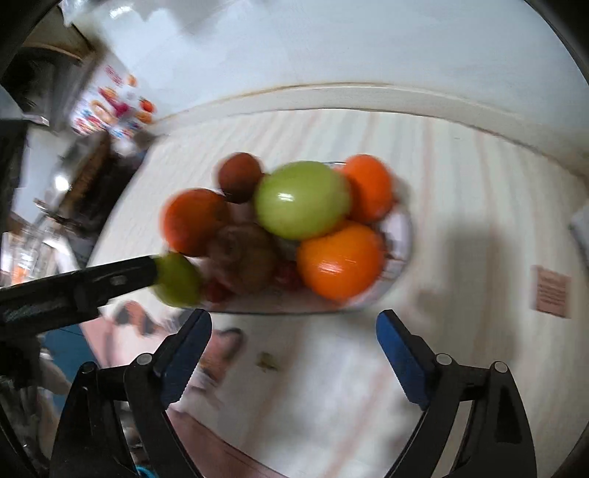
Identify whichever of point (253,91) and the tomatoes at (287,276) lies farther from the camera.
Point (253,91).
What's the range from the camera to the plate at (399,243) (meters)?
~0.169 meters.
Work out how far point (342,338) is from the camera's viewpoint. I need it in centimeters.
~17.4 centimeters.
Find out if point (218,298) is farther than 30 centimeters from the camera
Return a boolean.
False
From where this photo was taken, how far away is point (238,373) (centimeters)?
~18.8 centimeters.
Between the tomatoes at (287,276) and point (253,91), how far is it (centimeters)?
~36.0 centimeters.
